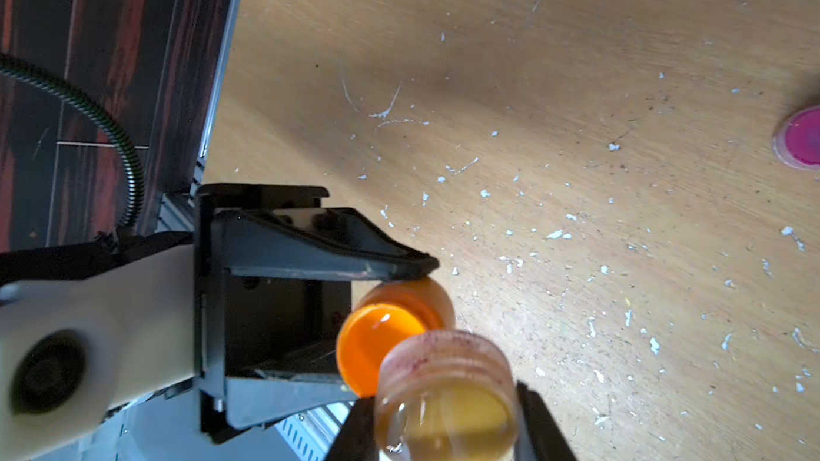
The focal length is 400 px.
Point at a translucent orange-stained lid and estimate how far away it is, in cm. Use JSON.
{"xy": [445, 404], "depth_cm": 7.9}
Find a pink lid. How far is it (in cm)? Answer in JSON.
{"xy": [816, 144], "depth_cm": 21.9}
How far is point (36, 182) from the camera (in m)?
0.568
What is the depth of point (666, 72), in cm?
28.6
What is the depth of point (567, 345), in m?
0.330
